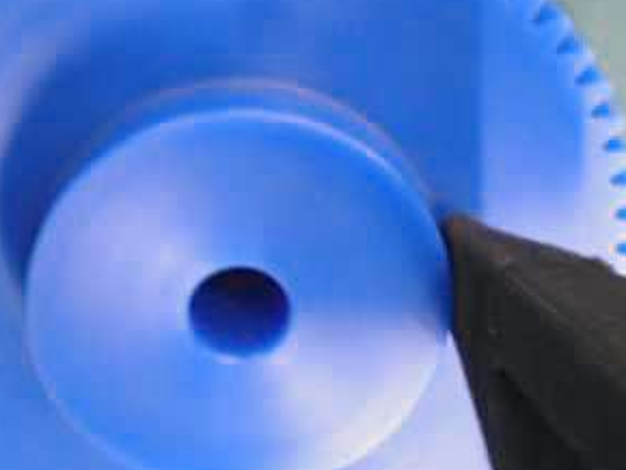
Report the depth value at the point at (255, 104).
About 6.1 inches.
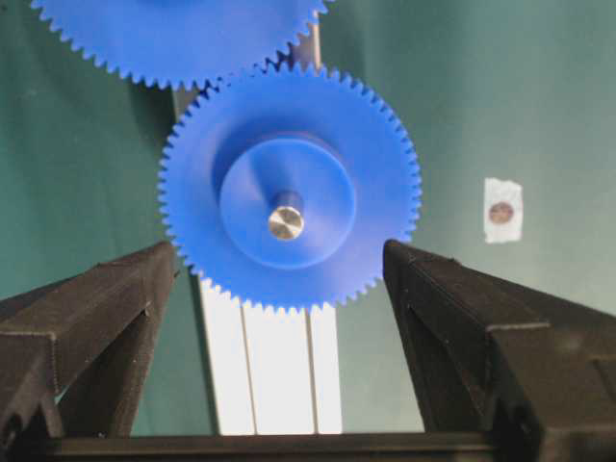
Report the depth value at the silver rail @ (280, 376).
About 12.3 inches.
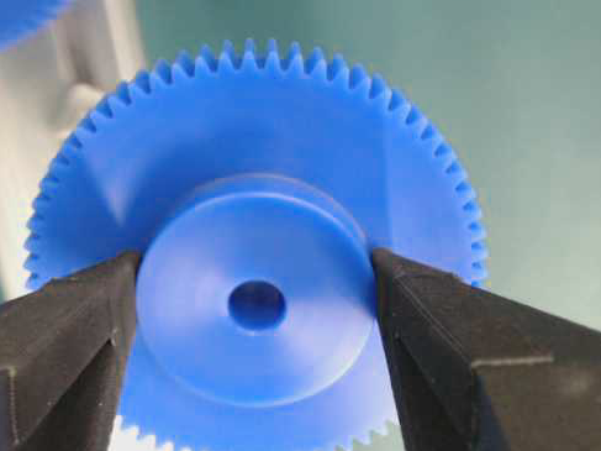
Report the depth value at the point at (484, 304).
About 4.7 inches.
